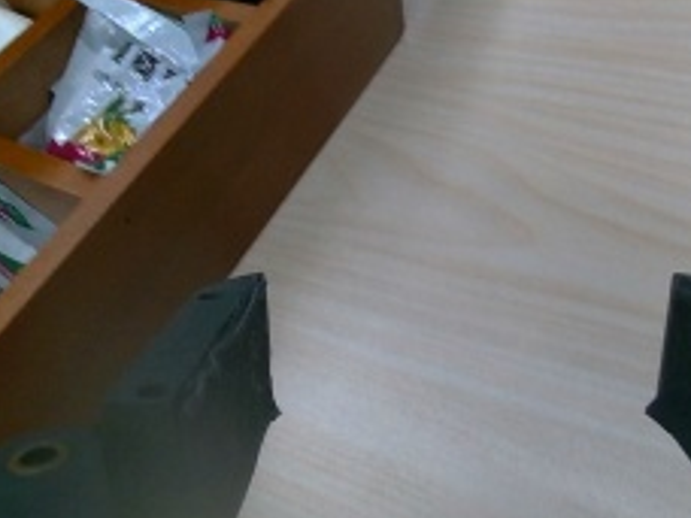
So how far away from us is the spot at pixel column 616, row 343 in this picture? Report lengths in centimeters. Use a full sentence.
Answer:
Along the camera's viewing axis, the spot at pixel column 616, row 343 is 16.2 centimeters out.
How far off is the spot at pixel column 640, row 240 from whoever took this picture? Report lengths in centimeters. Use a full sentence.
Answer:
The spot at pixel column 640, row 240 sits 17.7 centimeters from the camera.
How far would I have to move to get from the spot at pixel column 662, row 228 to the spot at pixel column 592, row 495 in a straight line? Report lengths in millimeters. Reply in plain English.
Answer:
Straight-line distance, the spot at pixel column 662, row 228 to the spot at pixel column 592, row 495: 79 millimeters.
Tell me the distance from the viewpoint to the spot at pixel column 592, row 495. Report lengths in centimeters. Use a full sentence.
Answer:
The z-distance from the camera to the spot at pixel column 592, row 495 is 14.3 centimeters.
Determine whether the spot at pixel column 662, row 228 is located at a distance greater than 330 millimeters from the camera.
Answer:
no
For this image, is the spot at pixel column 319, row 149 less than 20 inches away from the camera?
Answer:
yes
